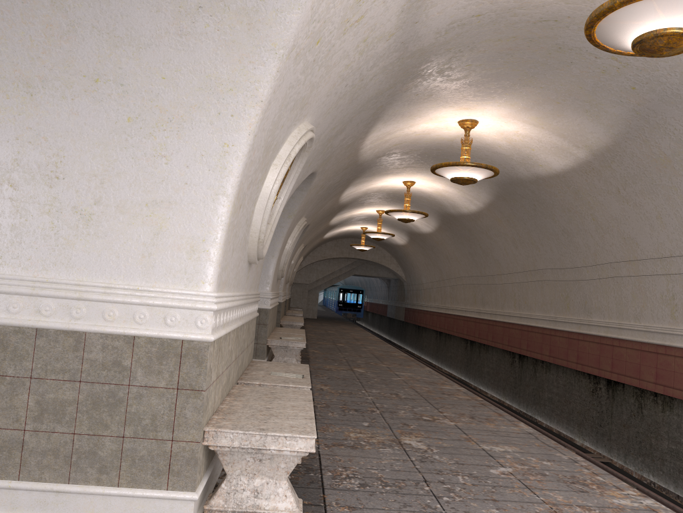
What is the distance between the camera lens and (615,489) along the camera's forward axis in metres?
4.44

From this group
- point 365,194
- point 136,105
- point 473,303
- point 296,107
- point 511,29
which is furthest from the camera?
point 473,303

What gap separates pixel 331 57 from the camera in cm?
394

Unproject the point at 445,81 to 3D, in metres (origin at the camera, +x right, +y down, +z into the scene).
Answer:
(1.23, -2.05, 6.96)

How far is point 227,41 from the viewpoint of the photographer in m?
2.85

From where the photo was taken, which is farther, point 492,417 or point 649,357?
point 649,357

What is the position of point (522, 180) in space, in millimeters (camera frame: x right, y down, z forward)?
(3255, -1361, 10633)

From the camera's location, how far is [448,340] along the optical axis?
20433mm

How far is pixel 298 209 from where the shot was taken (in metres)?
8.84

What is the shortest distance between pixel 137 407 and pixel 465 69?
5.20 metres

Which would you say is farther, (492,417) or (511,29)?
(492,417)

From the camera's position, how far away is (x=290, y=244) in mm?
10296

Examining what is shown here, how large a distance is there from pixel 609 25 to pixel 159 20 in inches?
115

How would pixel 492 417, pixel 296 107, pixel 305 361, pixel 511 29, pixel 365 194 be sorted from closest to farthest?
pixel 296 107 < pixel 511 29 < pixel 492 417 < pixel 305 361 < pixel 365 194

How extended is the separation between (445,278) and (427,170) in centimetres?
882

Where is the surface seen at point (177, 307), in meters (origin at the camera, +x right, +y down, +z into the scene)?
(-0.86, 0.27, 3.12)

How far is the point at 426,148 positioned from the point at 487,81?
11.0 feet

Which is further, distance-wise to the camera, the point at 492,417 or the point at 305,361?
the point at 305,361

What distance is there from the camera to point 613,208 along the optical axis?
886 cm

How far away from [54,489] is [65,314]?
0.89m

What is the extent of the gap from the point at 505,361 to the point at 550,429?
3.16 metres

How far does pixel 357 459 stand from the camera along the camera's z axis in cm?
467

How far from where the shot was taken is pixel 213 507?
125 inches
